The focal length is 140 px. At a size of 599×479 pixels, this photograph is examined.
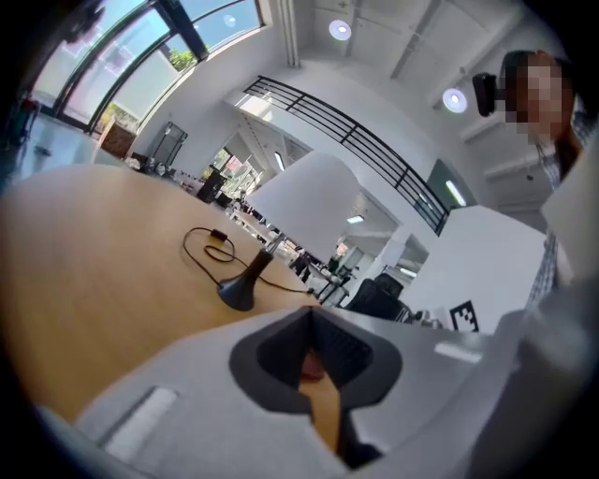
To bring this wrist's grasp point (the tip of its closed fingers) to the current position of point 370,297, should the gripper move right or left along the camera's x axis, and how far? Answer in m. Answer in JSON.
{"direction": "right", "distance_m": 0.681}

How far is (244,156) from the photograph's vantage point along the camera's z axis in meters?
4.79

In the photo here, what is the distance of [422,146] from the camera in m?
2.43

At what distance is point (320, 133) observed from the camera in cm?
239.4

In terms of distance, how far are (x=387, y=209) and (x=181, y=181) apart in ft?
15.55

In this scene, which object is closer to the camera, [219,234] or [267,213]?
[267,213]

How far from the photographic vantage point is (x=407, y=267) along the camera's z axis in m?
4.08

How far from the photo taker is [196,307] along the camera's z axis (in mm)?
188

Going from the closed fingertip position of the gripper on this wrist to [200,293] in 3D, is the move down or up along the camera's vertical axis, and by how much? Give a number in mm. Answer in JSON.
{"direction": "down", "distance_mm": 52}

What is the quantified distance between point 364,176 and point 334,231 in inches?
105.57

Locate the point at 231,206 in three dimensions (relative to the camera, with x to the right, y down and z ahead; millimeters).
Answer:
(-2928, -1265, 5176)

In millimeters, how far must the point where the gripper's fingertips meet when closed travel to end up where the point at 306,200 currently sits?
153

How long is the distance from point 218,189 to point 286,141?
2694 millimetres

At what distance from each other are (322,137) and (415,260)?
4293mm

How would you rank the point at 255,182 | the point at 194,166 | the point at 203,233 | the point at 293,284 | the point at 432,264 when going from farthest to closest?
the point at 255,182 > the point at 194,166 > the point at 432,264 > the point at 293,284 > the point at 203,233

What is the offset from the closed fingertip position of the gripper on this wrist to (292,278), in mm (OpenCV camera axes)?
(-70, 149, 573)

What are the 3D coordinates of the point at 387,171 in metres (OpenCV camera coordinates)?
(1.704, -1.365, 2.494)

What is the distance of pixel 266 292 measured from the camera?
15.74 inches

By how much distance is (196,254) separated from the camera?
300 millimetres

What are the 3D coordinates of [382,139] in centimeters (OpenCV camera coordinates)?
(169.3, -215.4, 248.6)

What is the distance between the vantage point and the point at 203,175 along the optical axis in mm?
3698

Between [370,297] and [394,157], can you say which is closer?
[370,297]

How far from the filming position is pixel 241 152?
443.4 centimetres

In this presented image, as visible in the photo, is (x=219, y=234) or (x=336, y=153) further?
(x=336, y=153)

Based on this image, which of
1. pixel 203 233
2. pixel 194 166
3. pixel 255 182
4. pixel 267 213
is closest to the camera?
pixel 267 213

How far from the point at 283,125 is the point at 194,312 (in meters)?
3.28

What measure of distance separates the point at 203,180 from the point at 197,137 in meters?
1.58
